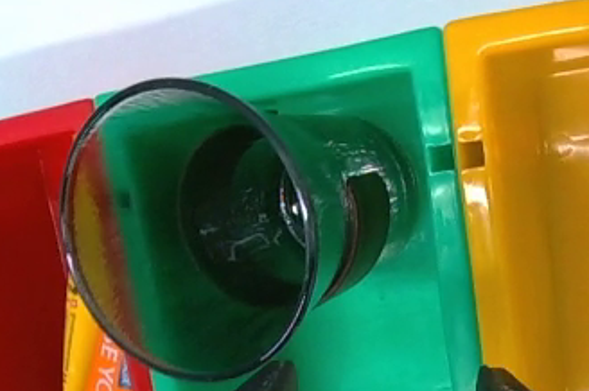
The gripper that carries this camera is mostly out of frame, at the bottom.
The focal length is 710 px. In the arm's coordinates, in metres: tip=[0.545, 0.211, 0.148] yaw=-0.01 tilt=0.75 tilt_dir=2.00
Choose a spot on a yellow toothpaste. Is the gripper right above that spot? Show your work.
Yellow toothpaste: at (79, 368)
Where the gripper would land: (461, 316)
Offset right in the picture: about -0.187 m
Offset up in the picture: about -0.051 m
Picture right, in the arm's axes = (cos(yaw), sin(yaw)) = (cos(-0.01), sin(-0.01)) = (1.000, -0.010)
Picture up, in the arm's axes = (-sin(yaw), cos(yaw)) = (0.010, 1.000)
Move = offset right * picture right + offset up * picture up = -0.187 * (1.000, -0.010) + (-0.051) * (0.010, 1.000) = (-0.188, -0.049) m
Target = tip + move = (0.545, 0.211) + (-0.188, -0.049) = (0.357, 0.162) m
Length of the move = sqrt((-0.188)^2 + (-0.049)^2) = 0.194 m
Lined up (within 0.02 m)? 0.194 >= 0.02, so no
